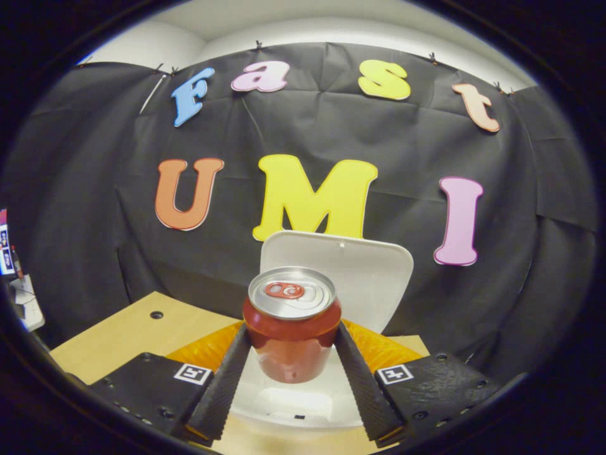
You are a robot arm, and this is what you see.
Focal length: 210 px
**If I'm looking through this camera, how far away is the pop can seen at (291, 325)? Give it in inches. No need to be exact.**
4 in

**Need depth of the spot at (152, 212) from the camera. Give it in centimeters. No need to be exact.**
66 cm

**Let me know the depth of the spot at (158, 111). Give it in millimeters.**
616 mm

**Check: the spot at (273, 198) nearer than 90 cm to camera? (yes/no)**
Yes

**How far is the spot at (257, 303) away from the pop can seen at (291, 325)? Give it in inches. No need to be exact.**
1 in

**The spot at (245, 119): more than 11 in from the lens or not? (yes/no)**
Yes

